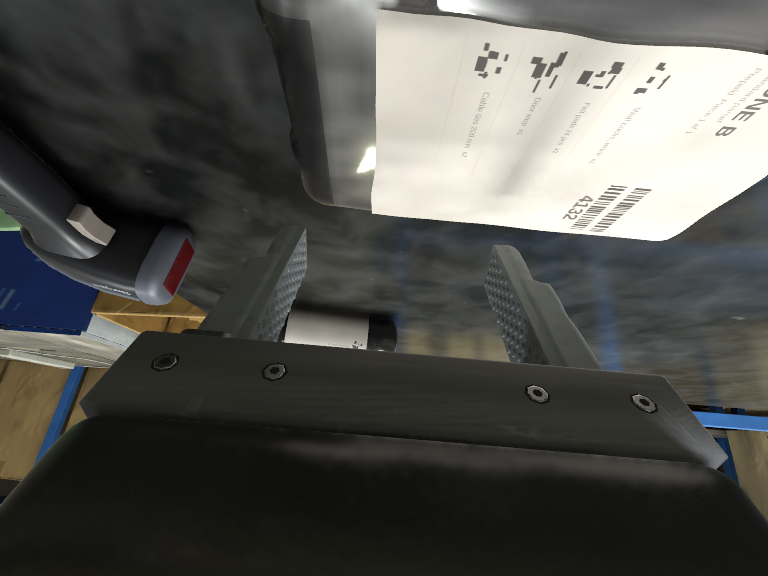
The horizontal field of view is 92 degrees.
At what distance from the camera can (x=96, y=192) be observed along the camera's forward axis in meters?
0.276

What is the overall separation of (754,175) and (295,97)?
17.5 centimetres

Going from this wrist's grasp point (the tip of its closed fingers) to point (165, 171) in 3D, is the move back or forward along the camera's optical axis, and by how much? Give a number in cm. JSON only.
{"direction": "forward", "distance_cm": 8.2}

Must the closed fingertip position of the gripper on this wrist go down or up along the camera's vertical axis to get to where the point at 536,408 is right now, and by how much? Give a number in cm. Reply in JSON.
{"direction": "down", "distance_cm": 3.6}

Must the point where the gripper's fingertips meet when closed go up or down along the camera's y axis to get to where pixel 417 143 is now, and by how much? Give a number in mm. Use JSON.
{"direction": "up", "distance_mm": 41}

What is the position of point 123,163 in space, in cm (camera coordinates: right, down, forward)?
(-16.8, -8.1, 24.1)

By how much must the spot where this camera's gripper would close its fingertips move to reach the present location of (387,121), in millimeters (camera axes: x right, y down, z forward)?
(-5, -45, -30)

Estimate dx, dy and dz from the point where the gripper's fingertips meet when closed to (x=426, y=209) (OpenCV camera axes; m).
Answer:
(0.015, -0.024, 0.018)

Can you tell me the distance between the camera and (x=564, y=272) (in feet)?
1.100

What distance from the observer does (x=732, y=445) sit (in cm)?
146.5

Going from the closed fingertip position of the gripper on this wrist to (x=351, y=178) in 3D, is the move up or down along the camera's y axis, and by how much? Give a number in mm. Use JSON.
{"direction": "up", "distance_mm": 34}

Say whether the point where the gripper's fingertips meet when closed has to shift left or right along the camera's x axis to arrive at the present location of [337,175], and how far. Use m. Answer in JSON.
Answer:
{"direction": "left", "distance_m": 0.026}

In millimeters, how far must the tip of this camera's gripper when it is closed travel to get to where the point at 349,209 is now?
119

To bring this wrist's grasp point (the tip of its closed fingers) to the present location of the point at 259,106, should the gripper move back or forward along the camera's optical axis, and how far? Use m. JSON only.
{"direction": "forward", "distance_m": 0.026}

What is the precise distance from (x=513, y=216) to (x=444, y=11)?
0.102m

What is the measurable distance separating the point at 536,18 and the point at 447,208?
8.8 cm

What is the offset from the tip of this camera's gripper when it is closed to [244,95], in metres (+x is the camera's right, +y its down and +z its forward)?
(-0.075, -0.081, 0.021)

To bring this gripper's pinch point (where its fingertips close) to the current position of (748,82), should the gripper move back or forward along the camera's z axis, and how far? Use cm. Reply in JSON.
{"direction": "back", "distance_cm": 5.5}

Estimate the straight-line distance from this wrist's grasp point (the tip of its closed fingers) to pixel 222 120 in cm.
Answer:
12.5

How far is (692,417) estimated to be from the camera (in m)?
0.070
